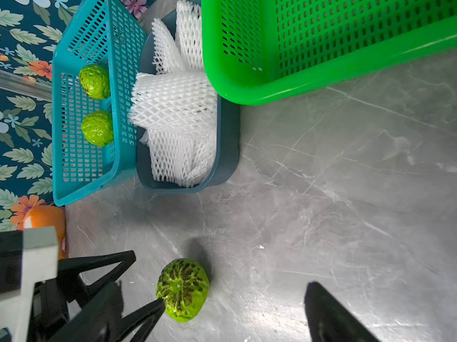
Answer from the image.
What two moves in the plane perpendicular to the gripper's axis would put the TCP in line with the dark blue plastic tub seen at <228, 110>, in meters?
Right: 0.023 m and up: 0.033 m.
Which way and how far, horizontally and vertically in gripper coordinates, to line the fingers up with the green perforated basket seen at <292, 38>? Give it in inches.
Right: 4.0 in and up: 4.2 in.
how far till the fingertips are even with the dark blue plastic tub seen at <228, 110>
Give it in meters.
0.207 m.
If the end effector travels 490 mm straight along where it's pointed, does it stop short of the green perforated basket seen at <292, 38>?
Nope.
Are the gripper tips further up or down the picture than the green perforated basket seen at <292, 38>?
Down.
